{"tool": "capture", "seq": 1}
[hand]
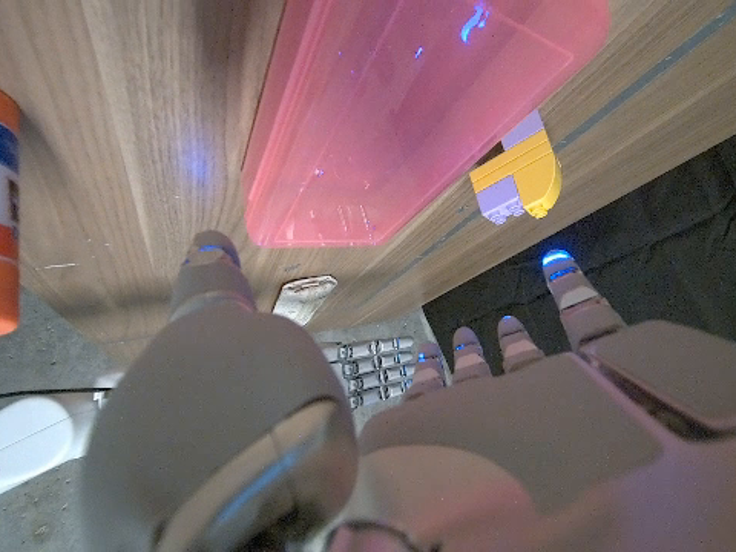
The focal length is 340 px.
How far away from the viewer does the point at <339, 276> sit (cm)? 54.3 centimeters
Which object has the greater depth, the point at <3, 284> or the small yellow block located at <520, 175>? the small yellow block located at <520, 175>
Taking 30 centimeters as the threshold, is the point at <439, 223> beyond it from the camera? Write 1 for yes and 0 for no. 1
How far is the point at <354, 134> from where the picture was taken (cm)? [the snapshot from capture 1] 24.6 centimeters
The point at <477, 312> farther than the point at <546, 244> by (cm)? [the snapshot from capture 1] 20.7 centimeters
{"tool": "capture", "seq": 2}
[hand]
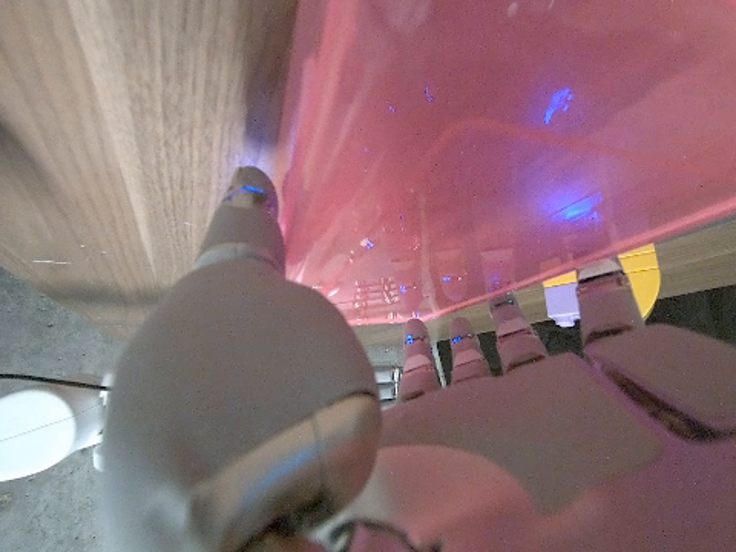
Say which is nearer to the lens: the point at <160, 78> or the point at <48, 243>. the point at <160, 78>
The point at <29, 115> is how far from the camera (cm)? 13.3 centimeters
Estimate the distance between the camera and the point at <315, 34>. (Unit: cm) 10.0 centimeters
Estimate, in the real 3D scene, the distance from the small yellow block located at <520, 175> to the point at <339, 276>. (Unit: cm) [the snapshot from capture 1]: 32.7 centimeters
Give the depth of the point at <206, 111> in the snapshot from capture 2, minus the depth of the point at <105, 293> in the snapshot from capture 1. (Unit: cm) -26.1 centimeters
